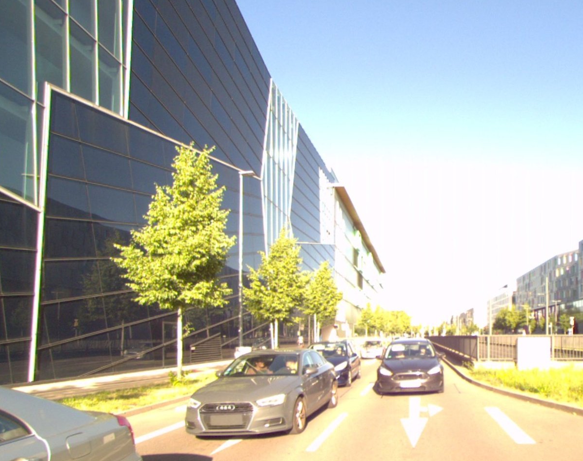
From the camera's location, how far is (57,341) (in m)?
16.8

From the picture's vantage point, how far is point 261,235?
3635cm

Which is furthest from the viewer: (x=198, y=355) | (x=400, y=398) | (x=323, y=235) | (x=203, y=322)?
(x=323, y=235)

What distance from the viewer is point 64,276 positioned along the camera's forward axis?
1760 cm

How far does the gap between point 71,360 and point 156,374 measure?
366 cm

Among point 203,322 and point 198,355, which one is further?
point 198,355

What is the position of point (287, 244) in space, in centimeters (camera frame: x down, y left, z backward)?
(81, -1, -2539)

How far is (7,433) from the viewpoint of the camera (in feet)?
9.81

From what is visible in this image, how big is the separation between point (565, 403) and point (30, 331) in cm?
1553

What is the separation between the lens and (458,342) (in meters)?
22.9

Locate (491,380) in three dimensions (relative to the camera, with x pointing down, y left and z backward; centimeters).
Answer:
(436, -597, -1194)

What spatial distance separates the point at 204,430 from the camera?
21.3ft

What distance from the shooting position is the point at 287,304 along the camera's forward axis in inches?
926

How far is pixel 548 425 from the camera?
21.5 feet

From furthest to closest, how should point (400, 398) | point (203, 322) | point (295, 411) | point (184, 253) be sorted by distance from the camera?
point (203, 322)
point (184, 253)
point (400, 398)
point (295, 411)

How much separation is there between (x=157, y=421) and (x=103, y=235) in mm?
10762

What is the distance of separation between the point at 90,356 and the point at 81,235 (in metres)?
4.29

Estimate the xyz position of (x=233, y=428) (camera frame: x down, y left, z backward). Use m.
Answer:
(2.98, 0.86, -6.78)

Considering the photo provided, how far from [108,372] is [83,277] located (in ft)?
12.1

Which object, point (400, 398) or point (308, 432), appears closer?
point (308, 432)

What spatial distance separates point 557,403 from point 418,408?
3122 mm

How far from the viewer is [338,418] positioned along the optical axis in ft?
28.8

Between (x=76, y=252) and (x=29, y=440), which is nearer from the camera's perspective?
(x=29, y=440)
